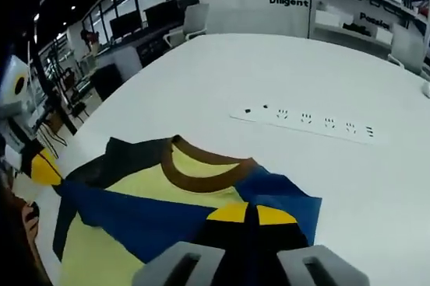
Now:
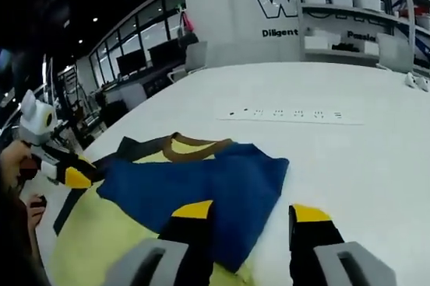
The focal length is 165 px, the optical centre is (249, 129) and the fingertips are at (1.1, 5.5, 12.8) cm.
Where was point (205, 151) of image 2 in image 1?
[222, 178]
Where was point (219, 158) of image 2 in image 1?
[242, 196]
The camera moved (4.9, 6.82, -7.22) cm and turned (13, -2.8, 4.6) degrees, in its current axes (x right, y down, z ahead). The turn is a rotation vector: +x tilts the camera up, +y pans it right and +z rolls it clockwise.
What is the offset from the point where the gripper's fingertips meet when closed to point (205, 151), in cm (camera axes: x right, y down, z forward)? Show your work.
Match in image 1: (222, 178)
Lens distortion: small
Without the rotation = (222, 178) rotated by (-13, 2.8, -4.6) degrees = (234, 224)
Shift in y = 224 − 151 = 73 px
Pixels from centre = 224 − 129 = 95 px
Depth = (focal length × move down − pixels from centre × move ahead) / shift = (165 × 6.82 − 95 × (-7.22)) / 73 = (1125.3 − (-685.9)) / 73 = 1811.2 / 73 = 24.8 cm
Right of the camera ≈ -6.9 cm
Down from the camera ≈ 3.3 cm
Offset = (right, down, depth) − fingertips = (-6.9, 3.3, 24.8) − (1.1, 5.5, 12.8) = (-8.0, -2.2, 12.0) cm
Between the fingers? no
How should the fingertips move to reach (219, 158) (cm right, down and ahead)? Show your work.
Match in image 1: (242, 196)
Lens distortion: small
Without the rotation = (242, 196) rotated by (-13, 2.8, -4.6) degrees = (257, 245)
Shift in y = 245 − 158 = 87 px
Pixels from centre = 245 − 129 = 116 px
Depth = (focal length × move down − pixels from centre × move ahead) / shift = (165 × 6.82 − 116 × (-7.22)) / 87 = (1125.3 − (-837.52)) / 87 = 1962.82 / 87 = 22.6 cm
Right of the camera ≈ -4.2 cm
Down from the camera ≈ 4.1 cm
Offset = (right, down, depth) − fingertips = (-4.2, 4.1, 22.6) − (1.1, 5.5, 12.8) = (-5.3, -1.4, 9.8) cm
Between the fingers? no
